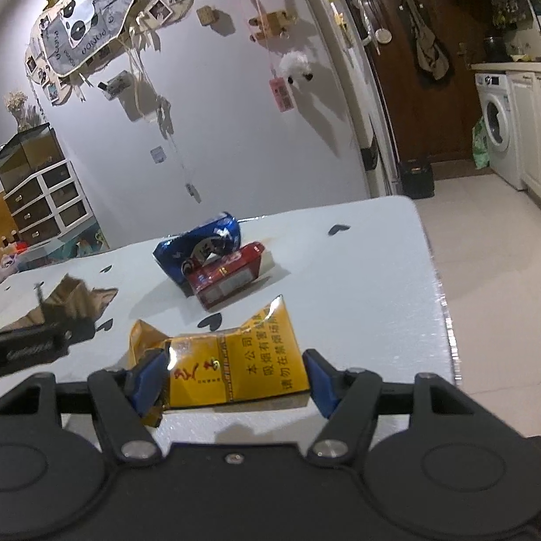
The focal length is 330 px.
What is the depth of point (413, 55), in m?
2.010
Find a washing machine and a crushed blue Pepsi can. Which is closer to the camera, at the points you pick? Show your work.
Washing machine: at (499, 153), depth ~ 176.2 cm
Crushed blue Pepsi can: at (180, 256), depth ~ 36.8 cm
Depths: 36.8 < 176.2
Closer: crushed blue Pepsi can
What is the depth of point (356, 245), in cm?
33.8
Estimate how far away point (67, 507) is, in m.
0.036
